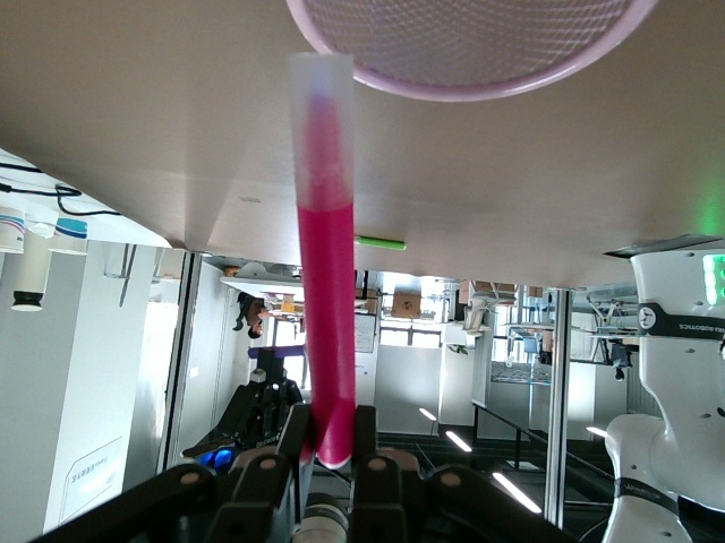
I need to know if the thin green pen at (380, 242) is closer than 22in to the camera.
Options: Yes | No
No
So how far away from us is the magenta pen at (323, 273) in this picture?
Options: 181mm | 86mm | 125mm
125mm
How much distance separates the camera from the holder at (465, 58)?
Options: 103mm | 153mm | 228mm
153mm
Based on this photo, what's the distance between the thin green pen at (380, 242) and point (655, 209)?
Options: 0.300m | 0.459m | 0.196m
0.459m
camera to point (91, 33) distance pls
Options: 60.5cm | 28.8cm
28.8cm
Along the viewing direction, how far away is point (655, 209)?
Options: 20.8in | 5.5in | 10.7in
20.8in
